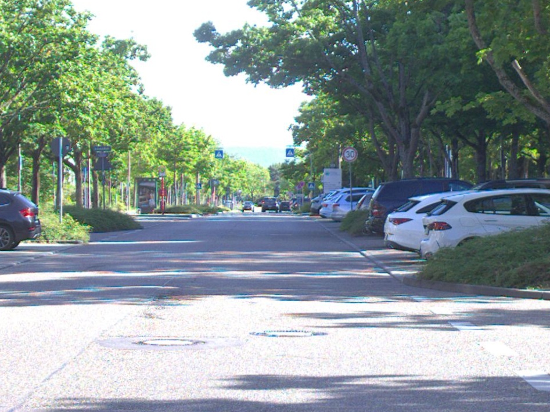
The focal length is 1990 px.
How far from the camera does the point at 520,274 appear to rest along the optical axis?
2924 cm

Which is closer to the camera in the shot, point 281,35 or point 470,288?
point 470,288

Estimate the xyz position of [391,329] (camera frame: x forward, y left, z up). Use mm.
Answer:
(20992, -1234, -1297)

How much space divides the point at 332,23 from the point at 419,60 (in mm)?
4264

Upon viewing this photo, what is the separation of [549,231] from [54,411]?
19.2 meters

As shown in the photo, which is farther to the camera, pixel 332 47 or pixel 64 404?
pixel 332 47

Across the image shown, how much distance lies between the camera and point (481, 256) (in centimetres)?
3058

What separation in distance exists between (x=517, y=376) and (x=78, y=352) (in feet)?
13.5

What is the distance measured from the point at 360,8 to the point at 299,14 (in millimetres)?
2138

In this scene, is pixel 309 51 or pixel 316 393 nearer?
pixel 316 393

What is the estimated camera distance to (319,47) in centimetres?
6412

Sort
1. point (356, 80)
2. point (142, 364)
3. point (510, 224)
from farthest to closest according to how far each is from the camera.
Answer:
point (356, 80) > point (510, 224) > point (142, 364)

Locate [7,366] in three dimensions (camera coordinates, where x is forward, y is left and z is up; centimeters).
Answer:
(1654, 222, -132)

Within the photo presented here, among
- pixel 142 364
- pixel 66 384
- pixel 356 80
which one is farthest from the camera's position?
pixel 356 80

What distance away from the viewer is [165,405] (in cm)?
1376

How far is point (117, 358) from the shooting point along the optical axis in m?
17.2

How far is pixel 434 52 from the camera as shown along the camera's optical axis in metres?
64.0

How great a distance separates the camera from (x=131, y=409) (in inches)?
529

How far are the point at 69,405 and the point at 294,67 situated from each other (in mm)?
54129

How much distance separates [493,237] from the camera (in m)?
31.7

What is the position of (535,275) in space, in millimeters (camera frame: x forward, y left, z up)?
(28766, -3777, -1009)

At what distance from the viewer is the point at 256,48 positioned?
220 feet

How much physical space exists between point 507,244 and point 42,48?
47947mm
